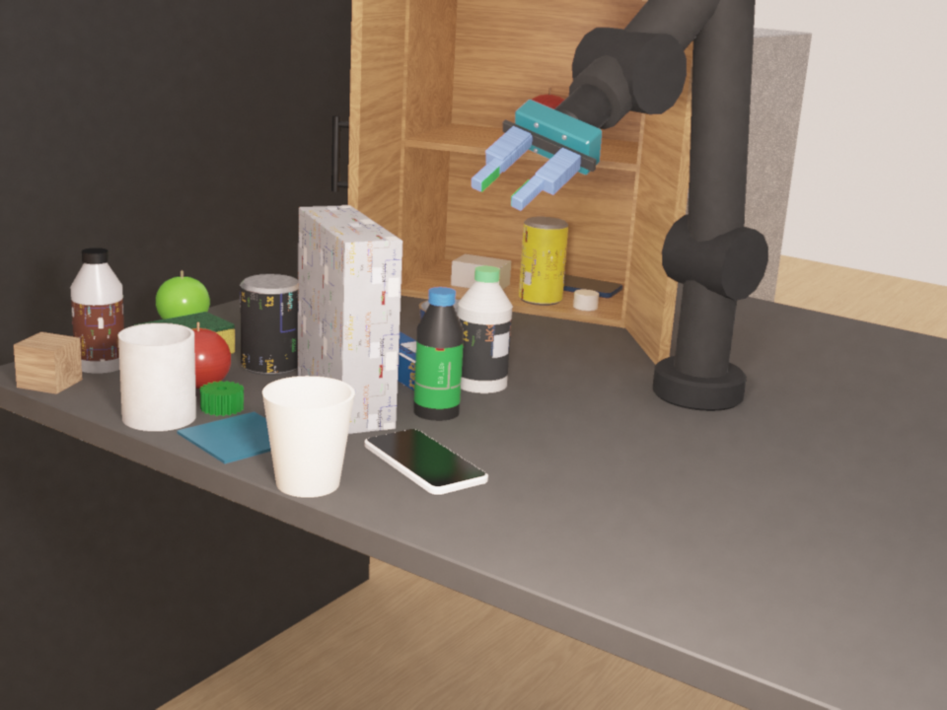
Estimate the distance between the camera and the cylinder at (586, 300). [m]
1.75
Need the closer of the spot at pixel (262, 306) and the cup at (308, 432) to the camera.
cup at (308, 432)
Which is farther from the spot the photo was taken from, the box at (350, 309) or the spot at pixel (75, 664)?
spot at pixel (75, 664)
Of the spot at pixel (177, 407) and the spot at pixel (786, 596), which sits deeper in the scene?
spot at pixel (177, 407)
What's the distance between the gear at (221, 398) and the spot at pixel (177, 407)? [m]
0.06
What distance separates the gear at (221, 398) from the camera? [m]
1.32
